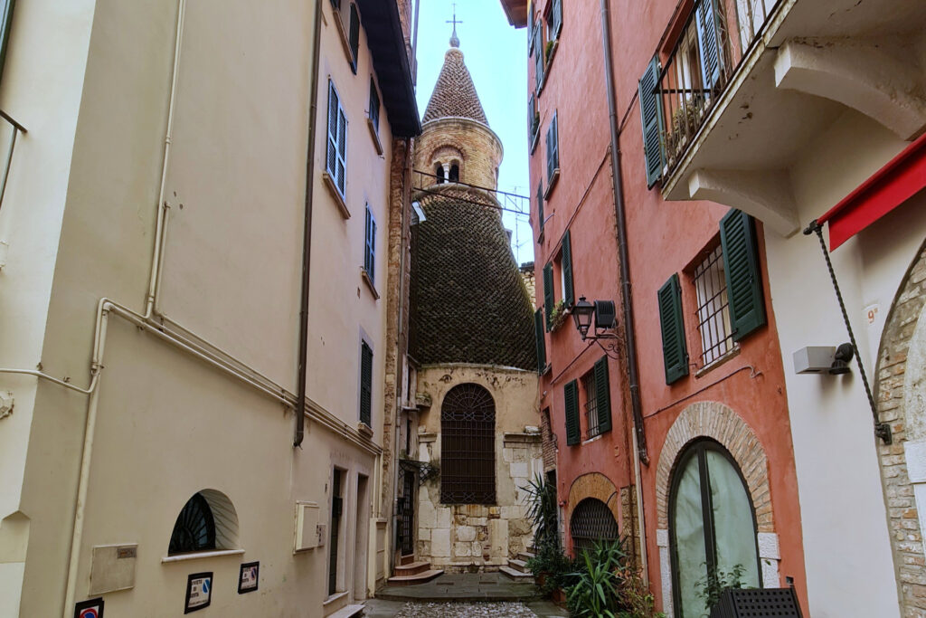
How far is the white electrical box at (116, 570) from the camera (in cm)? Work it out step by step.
Opposite edges: (113, 545), (113, 593)
True span: about 28.1 cm
Span in pixels = 593 - 545 = 48 px
Focal length: about 700 px
Distance = focal length * true span / span in pixels = 700 * 28.1 / 48 = 409.8 cm
